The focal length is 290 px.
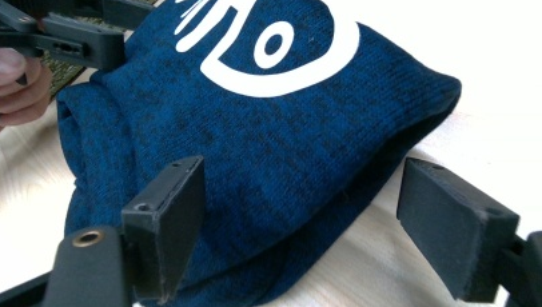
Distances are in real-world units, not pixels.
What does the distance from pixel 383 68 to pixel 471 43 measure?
8.8 cm

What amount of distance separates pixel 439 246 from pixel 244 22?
0.12 metres

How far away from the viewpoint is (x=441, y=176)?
0.256ft

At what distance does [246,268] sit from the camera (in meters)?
0.10

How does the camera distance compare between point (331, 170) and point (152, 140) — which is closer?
point (331, 170)

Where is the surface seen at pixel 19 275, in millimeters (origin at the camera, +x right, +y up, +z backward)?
(-166, -80, -192)

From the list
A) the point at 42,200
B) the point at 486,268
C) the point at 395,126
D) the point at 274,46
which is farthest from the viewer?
the point at 42,200

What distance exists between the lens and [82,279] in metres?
0.05

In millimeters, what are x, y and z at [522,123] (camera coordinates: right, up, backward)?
(103, 12, -117)

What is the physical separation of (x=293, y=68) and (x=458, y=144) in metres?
0.08

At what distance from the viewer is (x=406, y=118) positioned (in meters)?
0.09

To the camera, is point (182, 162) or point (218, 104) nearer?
point (182, 162)

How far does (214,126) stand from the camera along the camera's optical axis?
0.12 meters

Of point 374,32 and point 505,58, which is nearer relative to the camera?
point 374,32

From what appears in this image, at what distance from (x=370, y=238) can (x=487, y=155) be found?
58mm

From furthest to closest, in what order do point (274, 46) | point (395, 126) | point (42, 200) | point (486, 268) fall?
1. point (42, 200)
2. point (274, 46)
3. point (395, 126)
4. point (486, 268)

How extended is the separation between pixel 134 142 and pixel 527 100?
0.573 ft

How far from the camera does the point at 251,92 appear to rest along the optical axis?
4.64 inches

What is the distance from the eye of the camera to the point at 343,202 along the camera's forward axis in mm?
117

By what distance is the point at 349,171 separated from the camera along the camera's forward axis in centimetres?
8.9

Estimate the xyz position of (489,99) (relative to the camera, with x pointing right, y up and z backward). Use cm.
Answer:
(9.7, 2.4, -12.8)

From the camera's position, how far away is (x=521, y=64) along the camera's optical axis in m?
0.13

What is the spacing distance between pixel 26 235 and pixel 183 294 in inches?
7.49
